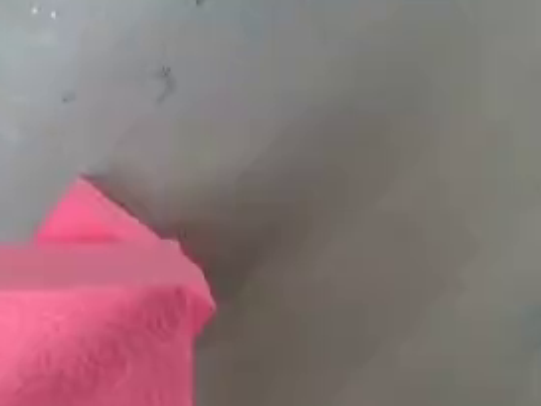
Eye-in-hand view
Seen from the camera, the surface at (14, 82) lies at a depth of 27.4 centimetres.
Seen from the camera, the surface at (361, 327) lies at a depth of 31.1 centimetres.
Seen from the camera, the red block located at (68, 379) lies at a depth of 17.0 centimetres.
